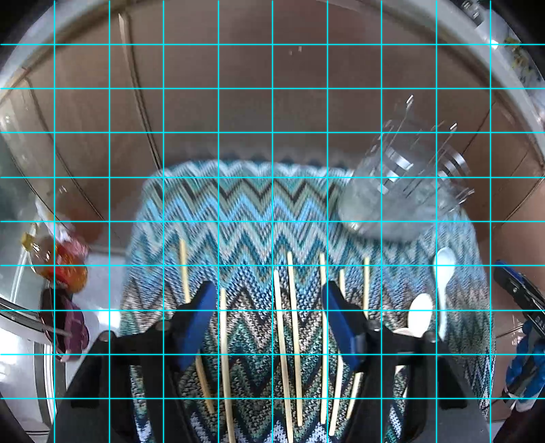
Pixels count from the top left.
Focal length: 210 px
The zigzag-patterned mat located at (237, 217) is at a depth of 0.257 m.
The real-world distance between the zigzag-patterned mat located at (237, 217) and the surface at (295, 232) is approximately 0.073 m.
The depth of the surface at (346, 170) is 0.323 m.
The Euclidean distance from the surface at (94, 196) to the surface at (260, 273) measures 0.463 m.
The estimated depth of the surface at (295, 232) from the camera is 0.254 m.
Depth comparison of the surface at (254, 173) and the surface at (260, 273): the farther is the surface at (254, 173).
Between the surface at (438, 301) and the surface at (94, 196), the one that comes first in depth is the surface at (438, 301).
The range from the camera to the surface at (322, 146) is 0.297 m.
